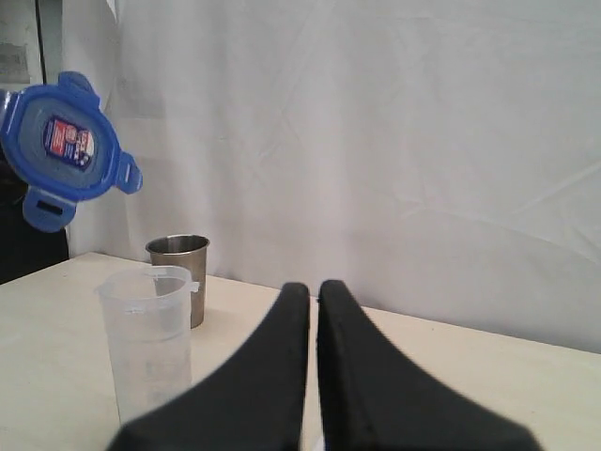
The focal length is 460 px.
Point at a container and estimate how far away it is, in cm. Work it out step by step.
Position in the image: (151, 339)
Edge pixels: (109, 349), (189, 336)
Size in the image = √((189 − 109)² + (349 − 336)²) = 81 px
True size ≈ 7.1 cm
Distance from the camera = focal length × true size / size in the image = 460 × 7.1 / 81 = 40.3 cm
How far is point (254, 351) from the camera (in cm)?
8.0
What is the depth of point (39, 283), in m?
0.856
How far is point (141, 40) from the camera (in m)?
0.851
